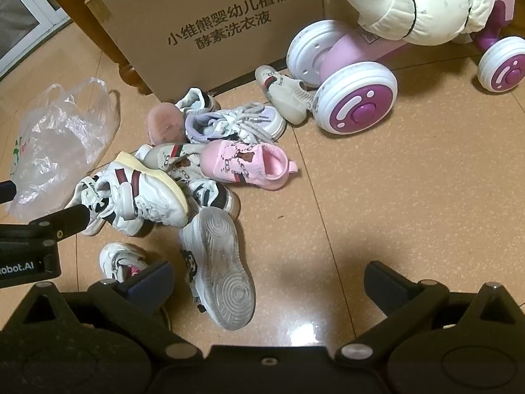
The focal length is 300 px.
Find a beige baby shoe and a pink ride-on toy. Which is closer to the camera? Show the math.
Beige baby shoe: pixel (286, 94), depth ≈ 46.5 cm
Pink ride-on toy: pixel (356, 56), depth ≈ 37.9 cm
Comparison: 37.9 < 46.5
Answer: pink ride-on toy
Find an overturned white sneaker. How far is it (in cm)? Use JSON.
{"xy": [220, 269], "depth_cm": 38.0}
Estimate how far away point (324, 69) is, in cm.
41.9
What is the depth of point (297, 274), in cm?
41.8
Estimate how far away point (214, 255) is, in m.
0.379
